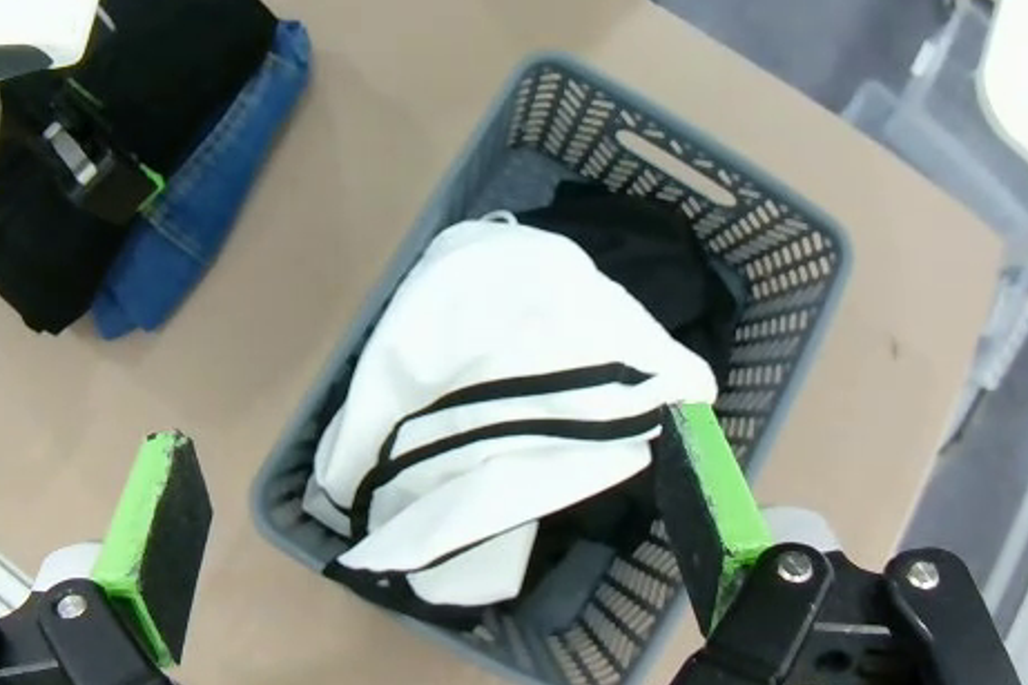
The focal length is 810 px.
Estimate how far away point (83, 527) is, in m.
0.479
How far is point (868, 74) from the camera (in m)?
1.599
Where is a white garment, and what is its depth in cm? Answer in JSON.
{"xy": [500, 302], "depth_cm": 39.8}
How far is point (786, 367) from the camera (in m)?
0.424
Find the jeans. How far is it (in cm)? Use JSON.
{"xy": [179, 239], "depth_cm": 47.7}
